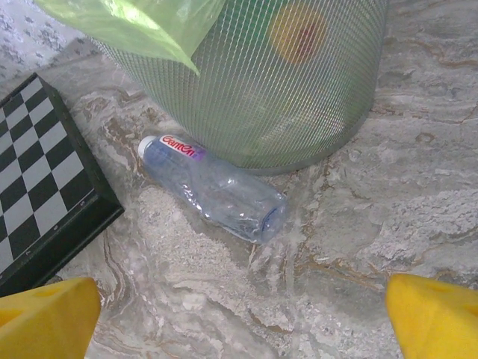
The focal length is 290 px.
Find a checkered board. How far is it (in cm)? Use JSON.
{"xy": [57, 194], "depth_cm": 34.4}
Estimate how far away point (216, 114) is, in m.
0.213
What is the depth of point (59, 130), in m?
0.403
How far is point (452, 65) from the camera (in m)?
0.285
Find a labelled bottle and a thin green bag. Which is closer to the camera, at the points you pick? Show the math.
Labelled bottle: pixel (231, 198), depth ≈ 25.0 cm
Thin green bag: pixel (165, 29), depth ≈ 13.1 cm
Comparison: 13.1 < 25.0
Answer: thin green bag
